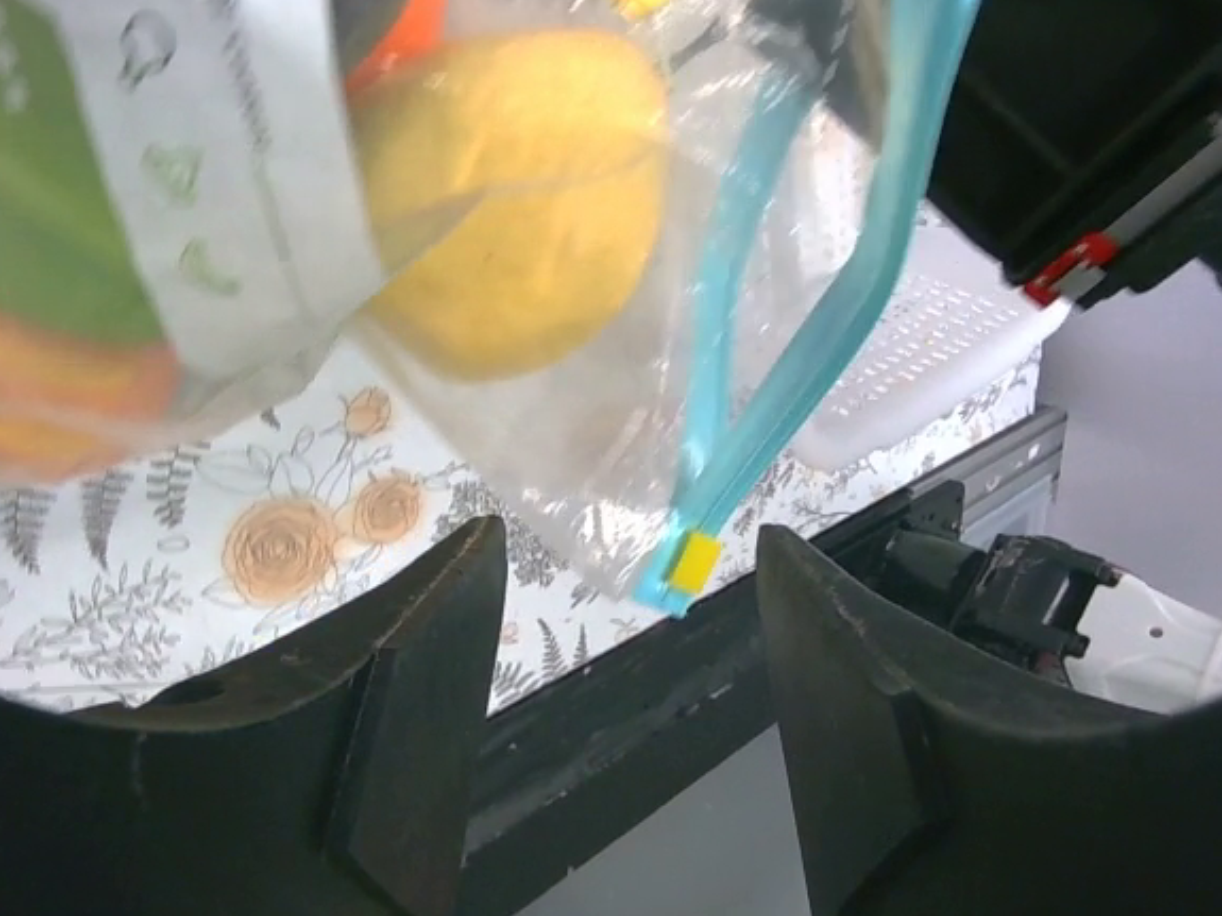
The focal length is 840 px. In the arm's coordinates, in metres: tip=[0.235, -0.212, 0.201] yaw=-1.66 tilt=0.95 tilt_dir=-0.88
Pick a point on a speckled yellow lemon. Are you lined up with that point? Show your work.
Speckled yellow lemon: at (513, 154)
Going straight down, the gripper lands at: (247, 390)
Offset right in the picture ≈ 0.007 m
Offset up in the picture ≈ 0.068 m
Picture right, in the arm's axes = (cos(yaw), sin(yaw)) = (cos(-1.66), sin(-1.66)) = (-0.089, -0.996)
Picture up, in the arm's axes = (-sin(yaw), cos(yaw)) = (0.996, -0.089)
Move = offset right × picture right + offset up × picture up = 0.007 × (-0.089, -0.996) + 0.068 × (0.996, -0.089) = (0.067, -0.013) m
Goal = tip + move = (0.235, -0.212) + (0.067, -0.013) = (0.302, -0.225) m
Distance to move = √(0.067² + (-0.013)²) = 0.068 m
Lined up (within 0.02 m)? 0.068 ≥ 0.02, so no
